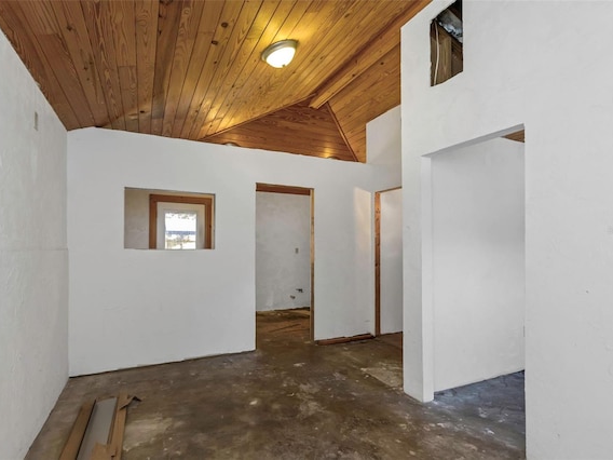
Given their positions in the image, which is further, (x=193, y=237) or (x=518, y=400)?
(x=193, y=237)

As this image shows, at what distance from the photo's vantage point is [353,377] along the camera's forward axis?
3.10m

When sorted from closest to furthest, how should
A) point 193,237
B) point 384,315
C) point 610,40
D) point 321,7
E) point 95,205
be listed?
point 610,40, point 321,7, point 95,205, point 384,315, point 193,237

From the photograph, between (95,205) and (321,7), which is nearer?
(321,7)

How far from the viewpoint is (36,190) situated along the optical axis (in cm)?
213

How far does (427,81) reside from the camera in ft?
8.53

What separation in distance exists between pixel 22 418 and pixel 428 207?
2975mm

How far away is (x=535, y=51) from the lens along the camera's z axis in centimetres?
189

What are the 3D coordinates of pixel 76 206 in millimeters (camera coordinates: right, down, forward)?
(-2141, -216, 3053)

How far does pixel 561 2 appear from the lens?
1.77 meters

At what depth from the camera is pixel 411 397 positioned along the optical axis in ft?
8.82

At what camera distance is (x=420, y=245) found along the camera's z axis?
8.68ft

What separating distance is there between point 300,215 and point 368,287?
2.56m

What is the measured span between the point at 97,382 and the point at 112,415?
78 cm

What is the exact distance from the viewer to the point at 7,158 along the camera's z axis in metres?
1.66

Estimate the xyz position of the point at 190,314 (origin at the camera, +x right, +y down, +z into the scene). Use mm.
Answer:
(-1231, 898, 3506)

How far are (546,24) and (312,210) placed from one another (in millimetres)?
2809

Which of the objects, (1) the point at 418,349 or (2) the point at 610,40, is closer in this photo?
(2) the point at 610,40

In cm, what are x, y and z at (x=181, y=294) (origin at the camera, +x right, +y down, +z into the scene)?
(-131, 67, 348)

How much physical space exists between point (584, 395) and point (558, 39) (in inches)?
72.6

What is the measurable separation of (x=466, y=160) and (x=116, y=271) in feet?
11.2

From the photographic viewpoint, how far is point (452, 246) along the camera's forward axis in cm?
287

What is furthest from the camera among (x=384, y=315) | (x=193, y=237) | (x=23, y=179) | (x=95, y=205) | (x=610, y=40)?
(x=193, y=237)
